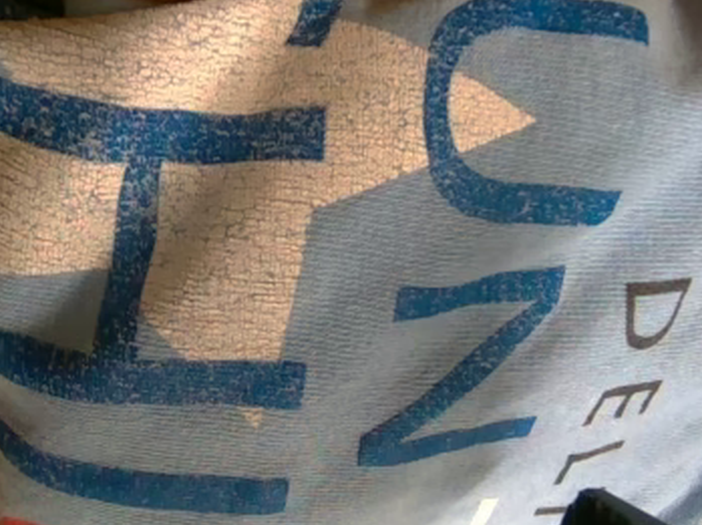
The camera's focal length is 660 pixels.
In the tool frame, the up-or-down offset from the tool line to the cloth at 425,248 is 1.5 inches up.
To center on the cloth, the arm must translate right.
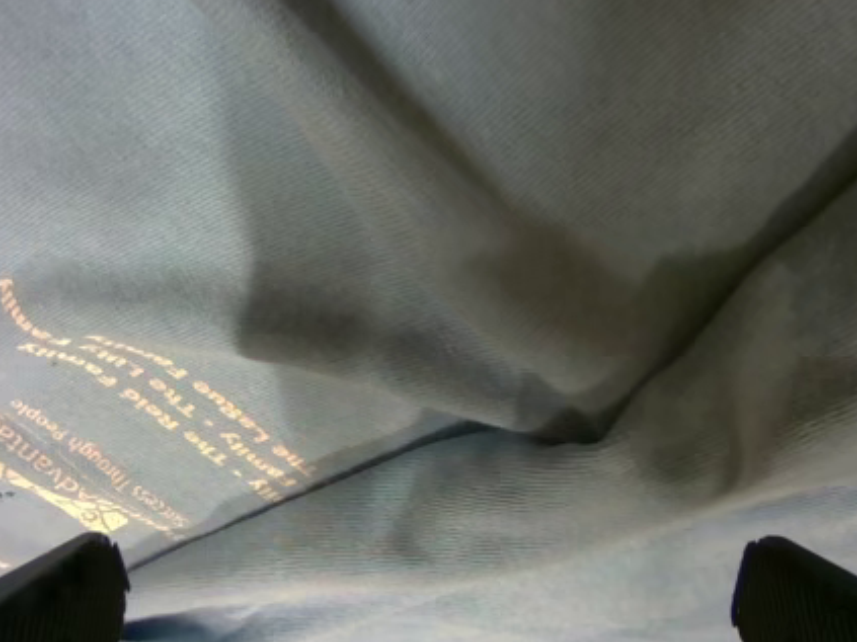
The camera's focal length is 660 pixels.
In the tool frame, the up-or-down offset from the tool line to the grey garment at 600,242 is 1.5 inches up.
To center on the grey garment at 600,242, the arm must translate right.
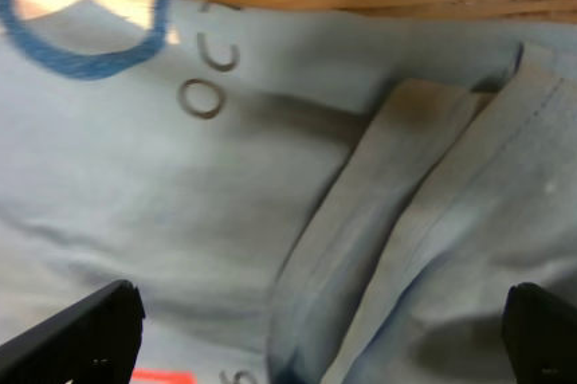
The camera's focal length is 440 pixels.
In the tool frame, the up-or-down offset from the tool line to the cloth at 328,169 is 0.3 inches up.
